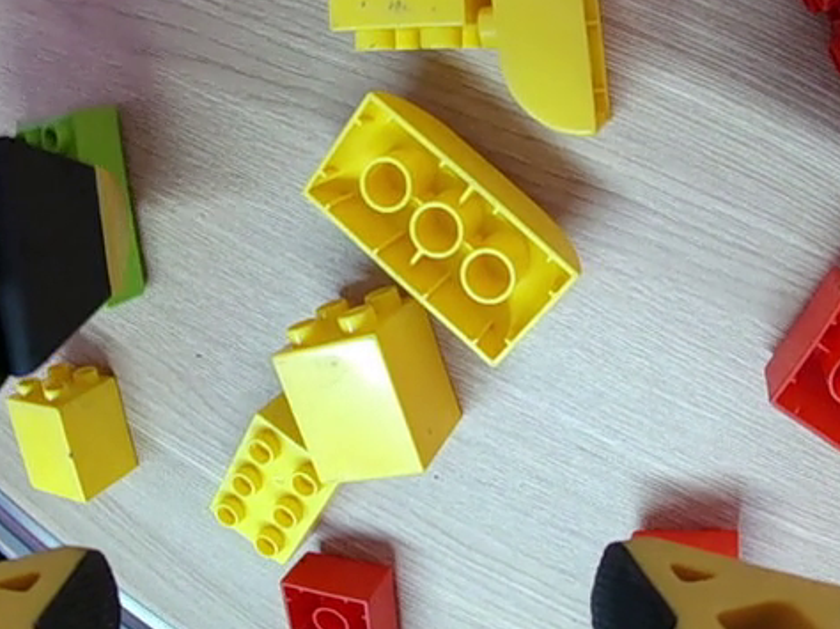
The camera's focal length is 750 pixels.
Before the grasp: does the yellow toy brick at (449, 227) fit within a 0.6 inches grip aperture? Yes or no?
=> No
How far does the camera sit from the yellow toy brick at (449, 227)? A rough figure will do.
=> 7 inches
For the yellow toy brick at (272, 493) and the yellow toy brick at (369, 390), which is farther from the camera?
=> The yellow toy brick at (272, 493)
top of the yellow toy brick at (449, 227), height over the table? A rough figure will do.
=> 1 inch
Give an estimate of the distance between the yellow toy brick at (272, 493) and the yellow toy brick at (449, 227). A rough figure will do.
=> 4 inches
